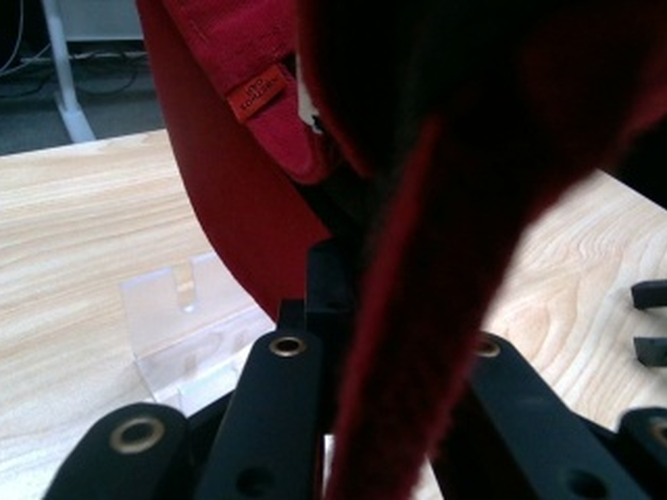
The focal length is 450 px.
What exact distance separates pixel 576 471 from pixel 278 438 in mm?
35

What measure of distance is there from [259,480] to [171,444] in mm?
12

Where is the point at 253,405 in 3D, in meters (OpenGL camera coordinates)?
(-0.011, -0.021, -0.061)

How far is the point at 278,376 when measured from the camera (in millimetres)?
67

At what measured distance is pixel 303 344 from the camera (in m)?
0.075

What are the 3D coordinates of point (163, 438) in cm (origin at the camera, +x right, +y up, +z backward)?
(-2.1, -2.4, -5.6)

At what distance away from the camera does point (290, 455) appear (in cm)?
5.3

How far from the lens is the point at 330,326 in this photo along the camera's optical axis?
0.280 feet

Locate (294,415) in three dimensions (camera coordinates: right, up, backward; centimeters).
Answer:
(-0.5, -2.2, -5.9)

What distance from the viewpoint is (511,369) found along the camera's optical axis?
70 millimetres

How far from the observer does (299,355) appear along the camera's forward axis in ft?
0.236

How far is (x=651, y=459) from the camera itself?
0.056m

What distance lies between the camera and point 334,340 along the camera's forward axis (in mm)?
86

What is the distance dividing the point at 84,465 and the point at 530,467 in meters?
0.052

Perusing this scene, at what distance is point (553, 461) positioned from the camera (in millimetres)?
54

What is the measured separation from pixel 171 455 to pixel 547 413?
0.159 ft
